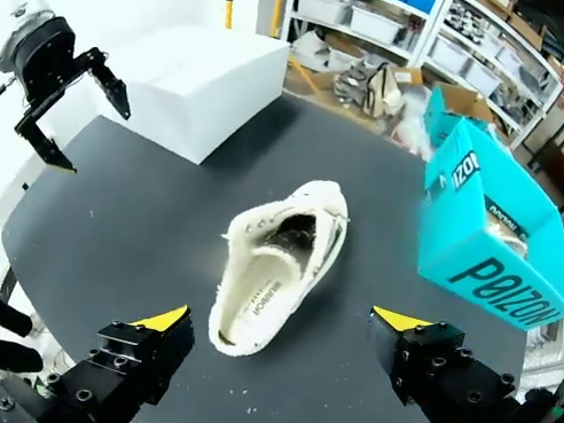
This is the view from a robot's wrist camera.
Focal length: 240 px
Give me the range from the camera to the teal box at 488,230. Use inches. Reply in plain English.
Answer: The z-distance from the camera to the teal box at 488,230 is 8.2 in.
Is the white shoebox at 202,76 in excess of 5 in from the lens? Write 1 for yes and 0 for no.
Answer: 1
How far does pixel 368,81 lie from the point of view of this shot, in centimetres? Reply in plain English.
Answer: Looking through the camera, pixel 368,81 is about 139.1 cm away.
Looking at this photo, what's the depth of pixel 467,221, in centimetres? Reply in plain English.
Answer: Seen from the camera, pixel 467,221 lies at a depth of 25.1 cm.
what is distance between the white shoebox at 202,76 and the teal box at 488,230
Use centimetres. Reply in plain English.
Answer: The real-world distance between the white shoebox at 202,76 and the teal box at 488,230 is approximately 43.6 cm.
